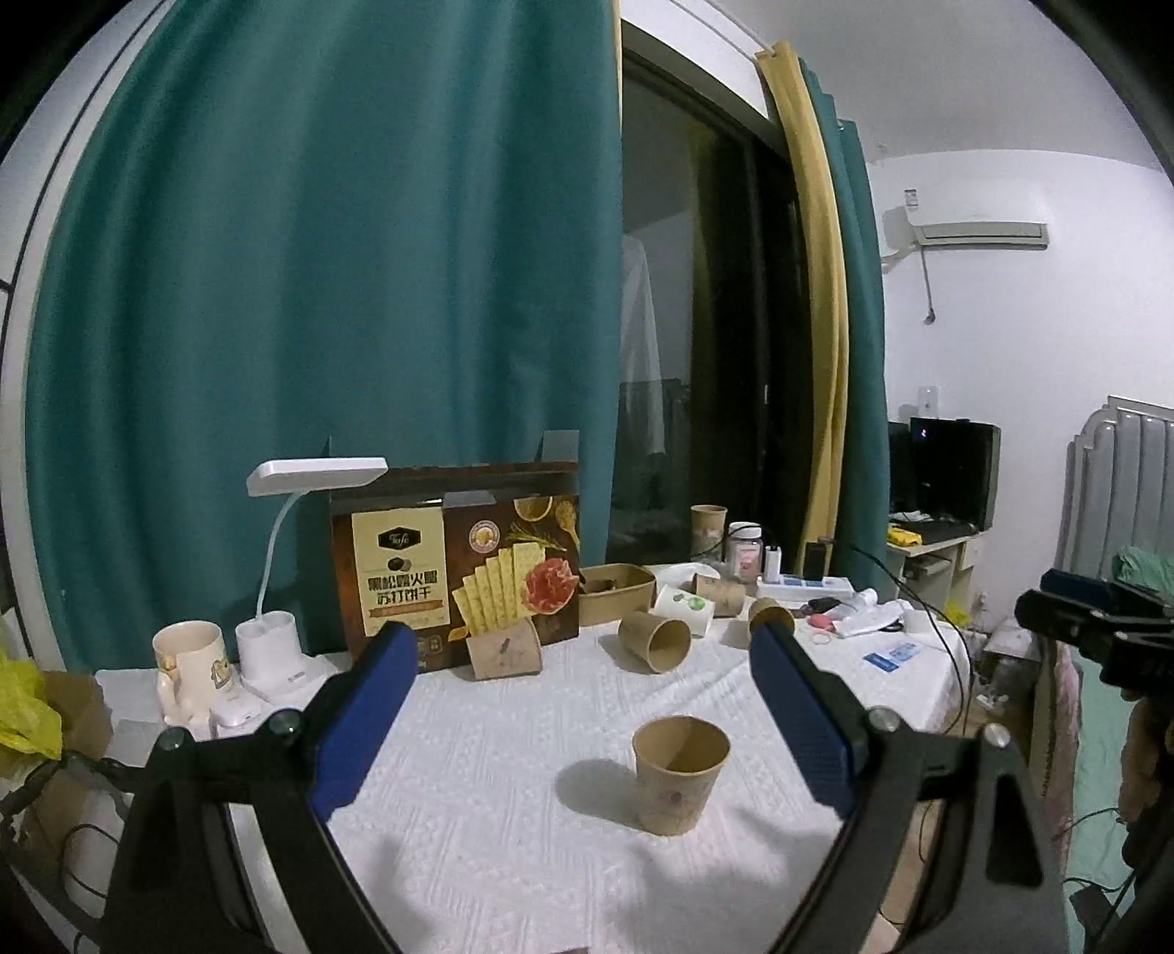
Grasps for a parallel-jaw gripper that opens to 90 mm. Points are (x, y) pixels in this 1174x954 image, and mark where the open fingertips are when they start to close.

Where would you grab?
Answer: [[620, 762], [733, 776]]

